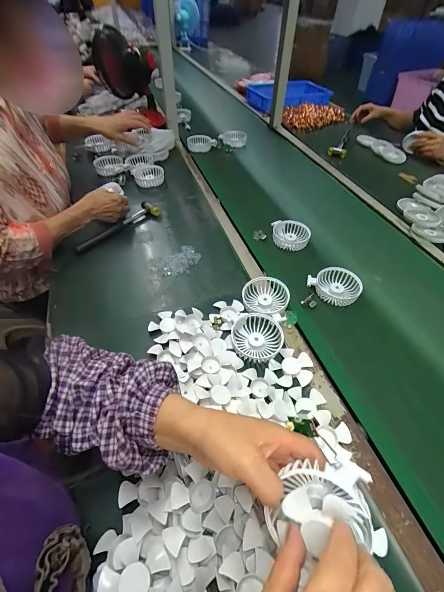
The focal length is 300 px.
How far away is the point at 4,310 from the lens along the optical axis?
0.890 m

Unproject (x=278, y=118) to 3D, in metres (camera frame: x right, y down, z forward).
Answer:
(0.261, -0.817, 1.357)

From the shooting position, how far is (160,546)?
0.325 m

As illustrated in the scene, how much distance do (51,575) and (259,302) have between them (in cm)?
45.7

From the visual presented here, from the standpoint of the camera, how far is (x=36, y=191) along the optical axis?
67.7cm

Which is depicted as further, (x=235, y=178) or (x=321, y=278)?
(x=235, y=178)

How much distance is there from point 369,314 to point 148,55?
1.135 m

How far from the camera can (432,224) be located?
77.9cm

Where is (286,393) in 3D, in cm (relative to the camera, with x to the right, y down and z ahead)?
(10.0, 15.3, 46.2)

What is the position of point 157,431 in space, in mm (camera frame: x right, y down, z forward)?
(-64, 135, 294)

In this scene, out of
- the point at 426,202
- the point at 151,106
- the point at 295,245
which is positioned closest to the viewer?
the point at 295,245

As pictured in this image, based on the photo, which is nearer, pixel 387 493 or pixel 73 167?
pixel 387 493

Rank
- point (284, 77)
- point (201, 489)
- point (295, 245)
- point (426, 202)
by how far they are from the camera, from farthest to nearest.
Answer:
1. point (284, 77)
2. point (426, 202)
3. point (295, 245)
4. point (201, 489)

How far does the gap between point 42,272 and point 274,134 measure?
115.5 centimetres

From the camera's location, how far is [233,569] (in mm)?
298

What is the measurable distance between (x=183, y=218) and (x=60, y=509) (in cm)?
67.1

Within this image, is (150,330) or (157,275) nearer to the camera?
(150,330)

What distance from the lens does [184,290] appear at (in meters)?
0.621

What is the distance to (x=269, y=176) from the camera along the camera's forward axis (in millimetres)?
1157

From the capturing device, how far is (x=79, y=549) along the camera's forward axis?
0.879 ft

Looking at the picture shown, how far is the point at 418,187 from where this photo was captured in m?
0.908

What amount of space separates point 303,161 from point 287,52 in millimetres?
417

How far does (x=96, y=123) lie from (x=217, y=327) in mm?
804
